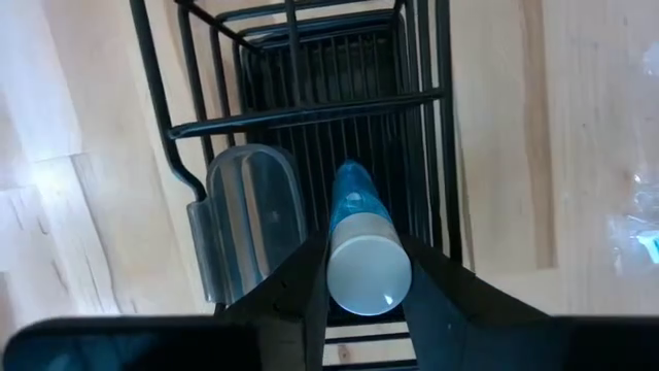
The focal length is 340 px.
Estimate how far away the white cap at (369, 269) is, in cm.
9.4
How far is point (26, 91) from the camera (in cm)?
22.1
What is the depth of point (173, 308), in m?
0.22
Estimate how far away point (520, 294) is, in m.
0.20
